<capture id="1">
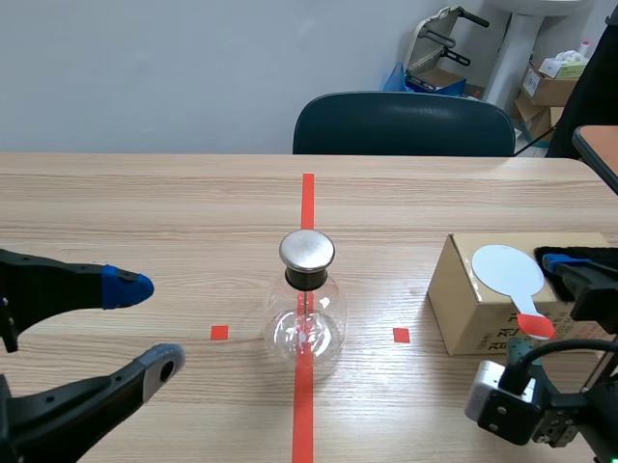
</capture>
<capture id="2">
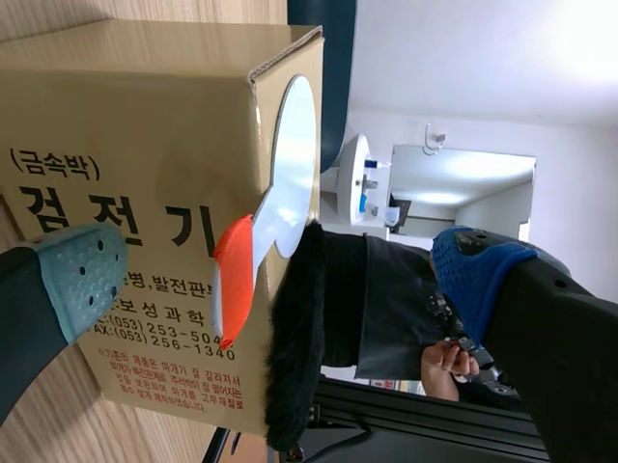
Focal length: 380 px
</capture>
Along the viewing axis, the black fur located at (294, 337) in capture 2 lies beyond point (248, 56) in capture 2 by 0.032 m.
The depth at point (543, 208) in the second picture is 2.413 m.
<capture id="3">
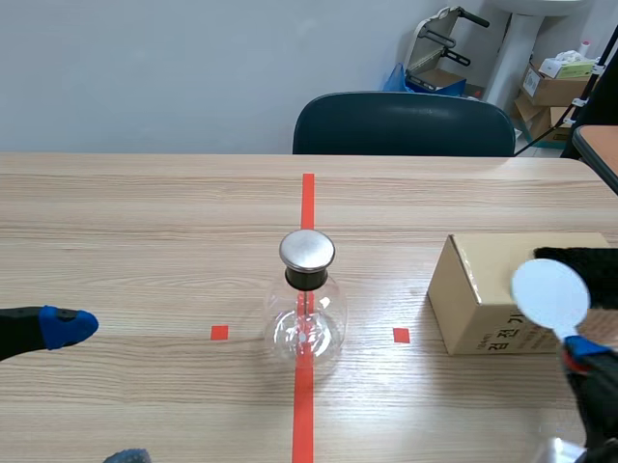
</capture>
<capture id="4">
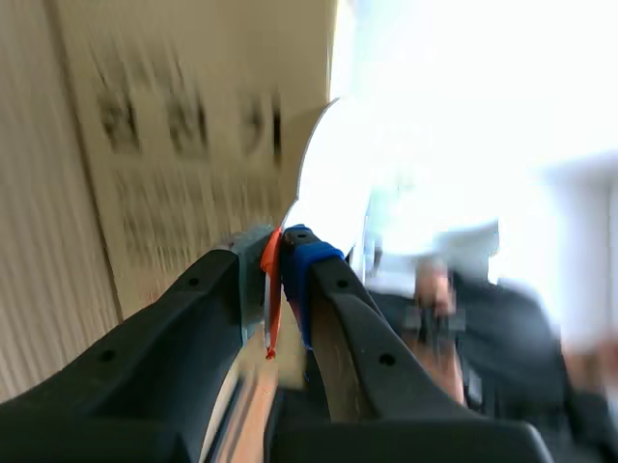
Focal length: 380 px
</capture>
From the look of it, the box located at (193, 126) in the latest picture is 0.140 m from the camera.
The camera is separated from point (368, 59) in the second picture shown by 2.011 m.
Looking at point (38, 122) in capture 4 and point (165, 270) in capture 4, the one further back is point (165, 270) in capture 4.
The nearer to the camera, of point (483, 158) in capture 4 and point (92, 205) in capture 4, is point (92, 205) in capture 4.
